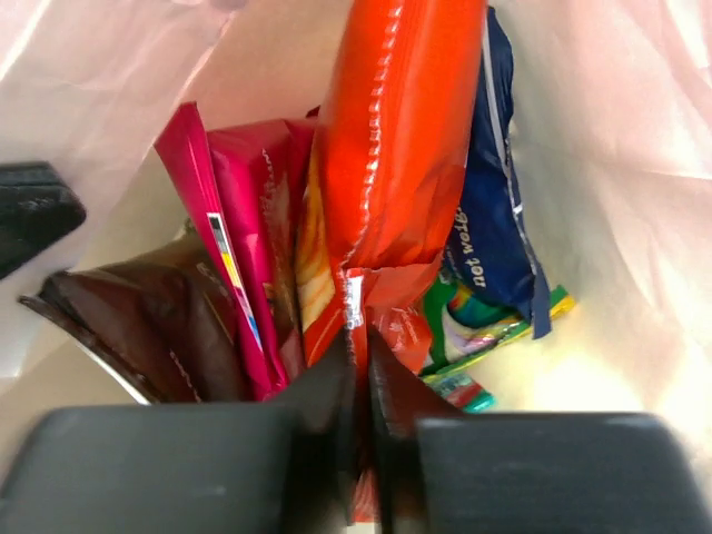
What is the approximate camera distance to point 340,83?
0.343 ft

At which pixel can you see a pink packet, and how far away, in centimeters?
[240, 213], 12.3 centimeters

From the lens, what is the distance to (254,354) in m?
0.146

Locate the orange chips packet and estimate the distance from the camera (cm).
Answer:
(401, 145), 10.1 cm

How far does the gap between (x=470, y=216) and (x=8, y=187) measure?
19.1 cm

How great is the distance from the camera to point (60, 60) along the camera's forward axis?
7.3 centimetres

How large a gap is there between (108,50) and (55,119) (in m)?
0.016

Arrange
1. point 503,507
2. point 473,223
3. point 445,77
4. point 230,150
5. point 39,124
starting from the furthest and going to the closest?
point 473,223 > point 230,150 > point 445,77 > point 39,124 > point 503,507

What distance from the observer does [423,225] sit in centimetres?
12.1

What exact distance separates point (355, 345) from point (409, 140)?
2.01 inches

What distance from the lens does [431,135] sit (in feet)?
0.339

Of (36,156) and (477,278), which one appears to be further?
(477,278)

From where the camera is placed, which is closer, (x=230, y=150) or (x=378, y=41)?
(x=378, y=41)

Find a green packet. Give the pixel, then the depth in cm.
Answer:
[481, 323], 25.9 cm

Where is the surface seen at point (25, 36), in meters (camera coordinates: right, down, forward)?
(-0.054, -0.038, 0.069)

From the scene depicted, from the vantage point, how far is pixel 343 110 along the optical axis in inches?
4.12

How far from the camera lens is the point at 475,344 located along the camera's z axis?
26.0cm

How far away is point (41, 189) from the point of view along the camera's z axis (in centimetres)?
7.7

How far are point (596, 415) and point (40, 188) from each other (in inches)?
3.59

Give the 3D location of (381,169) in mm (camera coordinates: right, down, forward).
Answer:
(4, -24, 102)

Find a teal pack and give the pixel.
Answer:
(462,391)
